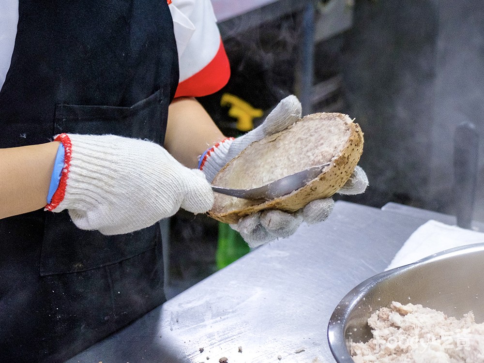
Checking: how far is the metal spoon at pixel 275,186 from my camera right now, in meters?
0.91m.
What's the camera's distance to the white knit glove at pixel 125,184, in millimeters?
863mm.
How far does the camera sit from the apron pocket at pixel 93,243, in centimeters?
97cm.
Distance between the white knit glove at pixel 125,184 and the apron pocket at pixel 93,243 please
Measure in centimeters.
14cm.
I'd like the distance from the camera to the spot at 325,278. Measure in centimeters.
105cm.
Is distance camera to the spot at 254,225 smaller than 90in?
Yes.
